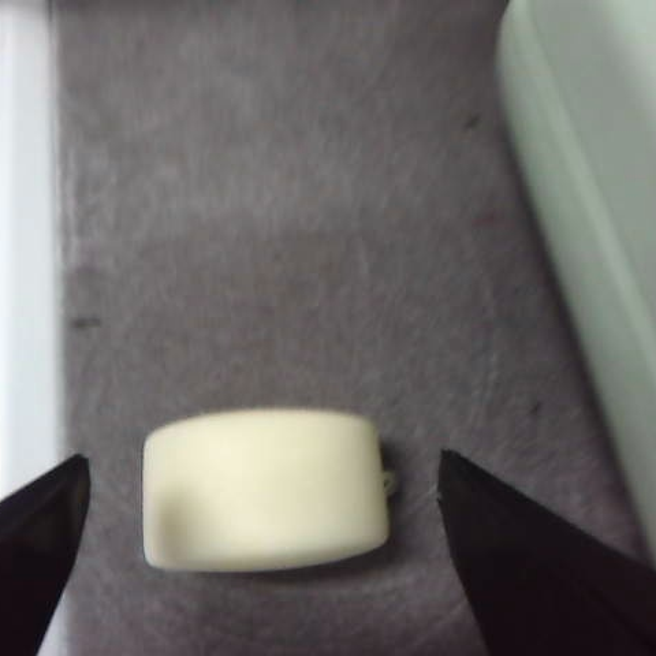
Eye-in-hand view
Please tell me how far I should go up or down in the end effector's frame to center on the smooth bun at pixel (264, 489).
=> Down: 1.5 cm.
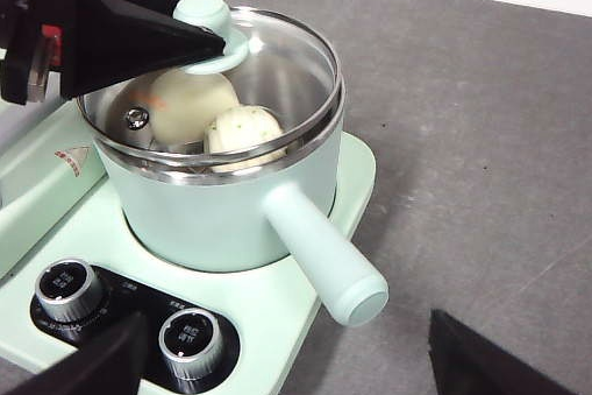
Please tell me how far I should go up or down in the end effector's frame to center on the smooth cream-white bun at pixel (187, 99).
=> Up: 1.1 cm.
